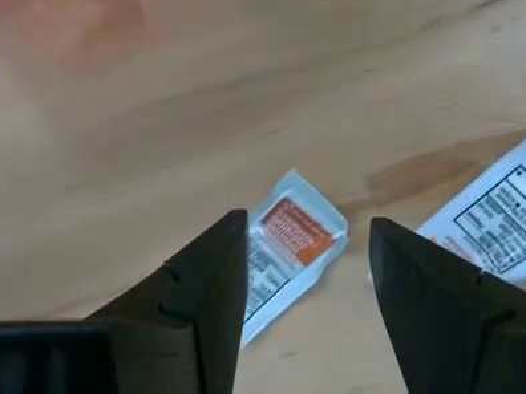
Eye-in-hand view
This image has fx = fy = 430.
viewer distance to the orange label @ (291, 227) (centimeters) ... 14.1
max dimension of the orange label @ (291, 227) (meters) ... 0.021
